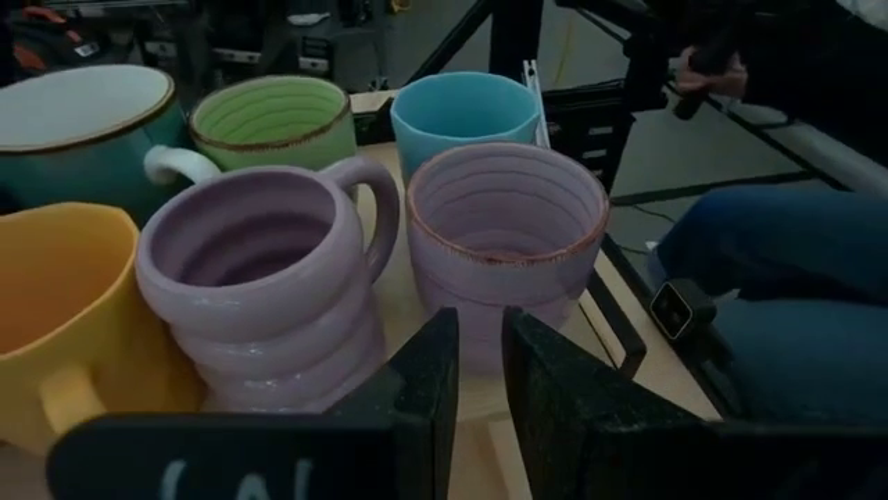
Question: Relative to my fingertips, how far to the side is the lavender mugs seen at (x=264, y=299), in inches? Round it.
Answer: 3 inches to the left or so.

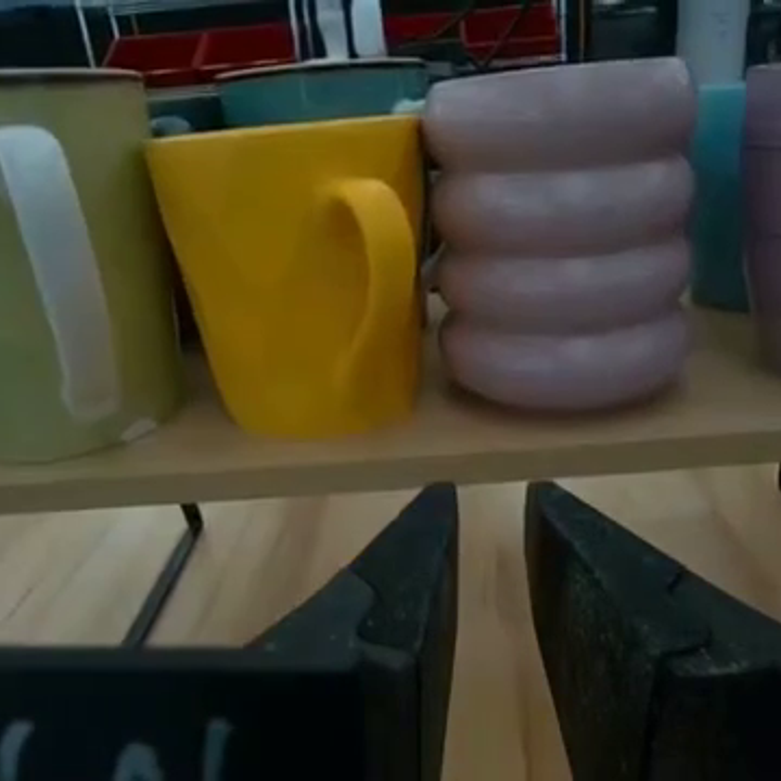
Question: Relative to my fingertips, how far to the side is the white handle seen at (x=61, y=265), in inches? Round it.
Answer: 5 inches to the left or so.

